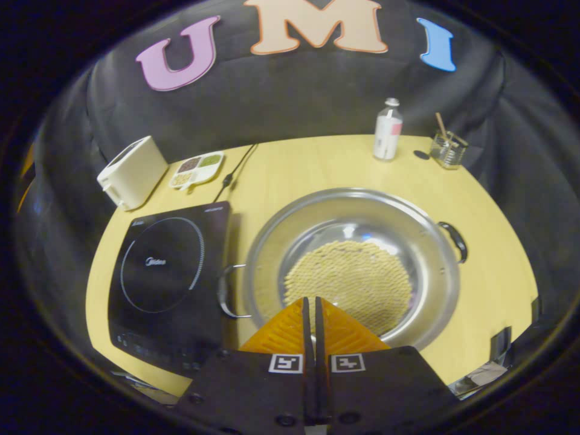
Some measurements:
camera-to-counter @ (x=314, y=169) distance: 46.1 centimeters
the induction cooktop @ (x=165, y=271) distance from viewpoint: 24.7 centimeters
the spot at pixel (x=423, y=222) depth: 22.4 centimeters
the spot at pixel (x=240, y=144) depth estimate: 58.3 centimeters
lens-to-pot @ (x=353, y=266) distance: 27.8 centimeters
depth at the spot at pixel (x=380, y=106): 46.1 centimeters
depth of the spot at pixel (x=299, y=287): 26.5 centimeters
